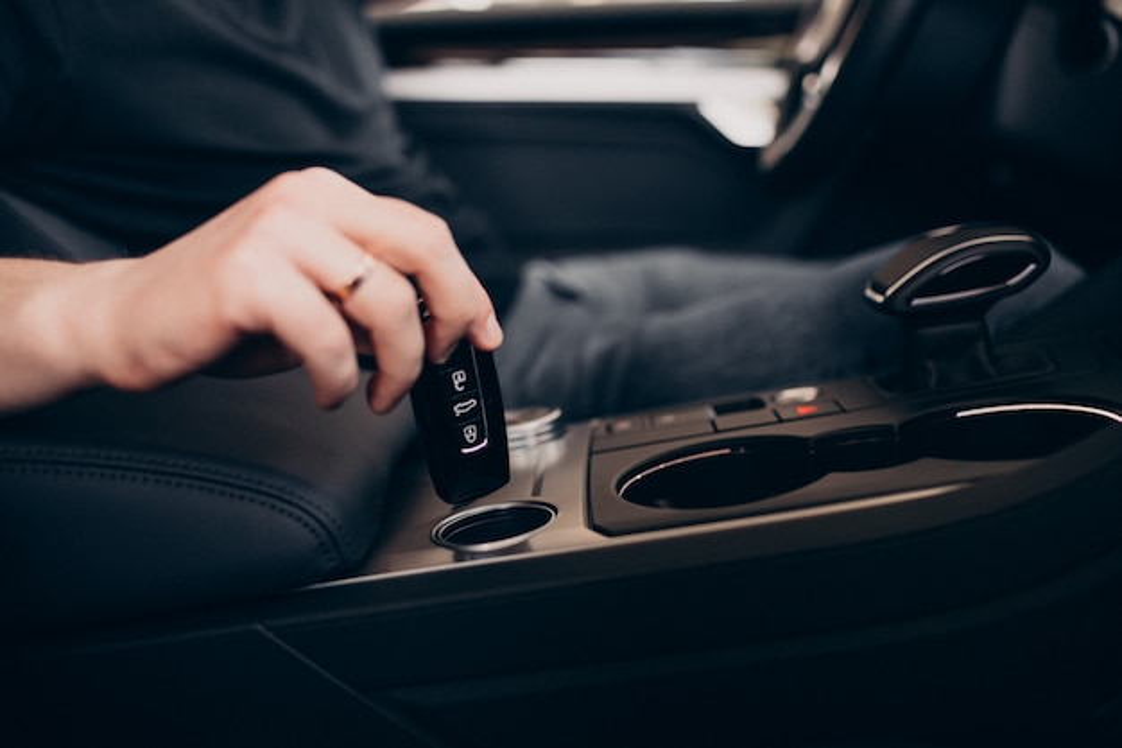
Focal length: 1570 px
**What's the distance between the point at column 1052, row 510 and the car key fob at column 463, row 426?**
221 mm.

**Measure the gear shift lever at column 954, row 298 to the circular cup holder at column 723, row 474, straight line.**
121 mm.

**distance camera the gear shift lever at column 954, row 298**
654 mm.

**How far away from the viewer does the car key fob at column 463, row 426 sit?**
609 mm.

